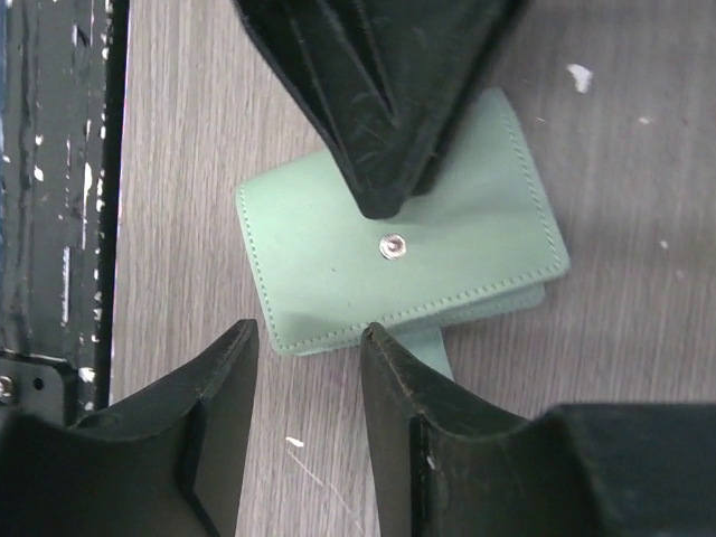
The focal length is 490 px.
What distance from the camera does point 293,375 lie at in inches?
8.23

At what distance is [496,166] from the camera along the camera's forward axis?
17.0 centimetres

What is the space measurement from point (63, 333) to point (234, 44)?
0.529ft

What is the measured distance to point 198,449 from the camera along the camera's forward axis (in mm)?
73

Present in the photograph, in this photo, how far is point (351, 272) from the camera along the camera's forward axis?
0.170m

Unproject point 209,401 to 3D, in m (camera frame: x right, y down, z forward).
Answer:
(-0.026, 0.023, 0.082)

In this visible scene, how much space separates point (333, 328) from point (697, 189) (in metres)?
0.137

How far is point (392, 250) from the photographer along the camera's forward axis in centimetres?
16.8

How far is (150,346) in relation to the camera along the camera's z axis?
220 millimetres

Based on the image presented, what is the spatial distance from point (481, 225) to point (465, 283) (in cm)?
2.0

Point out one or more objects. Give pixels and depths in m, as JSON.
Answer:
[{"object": "card holder", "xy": [473, 224], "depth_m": 0.166}]

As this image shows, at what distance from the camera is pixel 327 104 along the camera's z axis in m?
0.141

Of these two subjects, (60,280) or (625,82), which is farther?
(60,280)

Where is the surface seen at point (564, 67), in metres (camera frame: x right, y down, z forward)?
(0.075, -0.073, 0.184)

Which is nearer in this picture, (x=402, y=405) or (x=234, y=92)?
(x=402, y=405)

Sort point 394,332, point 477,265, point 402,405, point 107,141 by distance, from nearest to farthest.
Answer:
point 402,405
point 477,265
point 394,332
point 107,141

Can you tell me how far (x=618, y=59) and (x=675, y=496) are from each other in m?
0.188

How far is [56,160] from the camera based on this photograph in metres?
0.222
